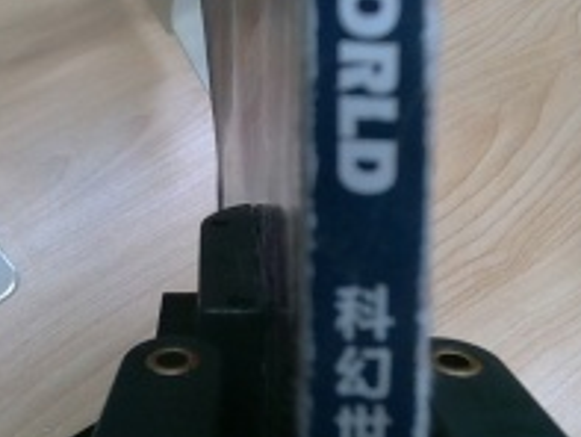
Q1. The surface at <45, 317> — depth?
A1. 29.1 cm

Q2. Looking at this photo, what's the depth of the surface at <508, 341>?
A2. 34.7 cm

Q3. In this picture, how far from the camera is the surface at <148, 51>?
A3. 35.5 cm

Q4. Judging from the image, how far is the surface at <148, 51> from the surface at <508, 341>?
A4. 24.9 cm

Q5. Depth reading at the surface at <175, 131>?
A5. 34.2 cm

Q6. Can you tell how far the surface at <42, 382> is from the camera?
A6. 28.1 cm

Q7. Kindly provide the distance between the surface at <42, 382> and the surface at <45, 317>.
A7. 3.0 cm

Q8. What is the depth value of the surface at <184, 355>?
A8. 7.7 cm

